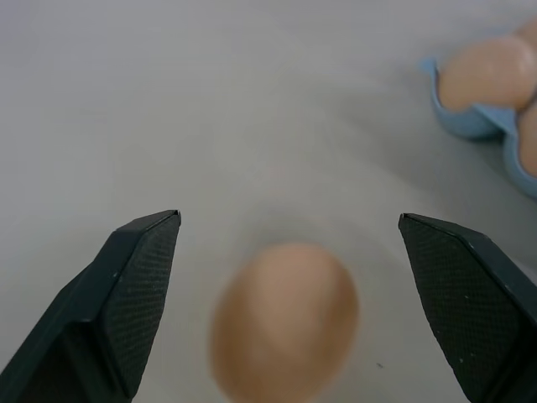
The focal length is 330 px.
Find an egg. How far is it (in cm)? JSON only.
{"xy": [286, 319], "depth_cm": 8.5}
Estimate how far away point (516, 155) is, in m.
0.132
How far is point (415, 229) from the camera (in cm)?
9.3
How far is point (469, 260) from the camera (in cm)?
6.9
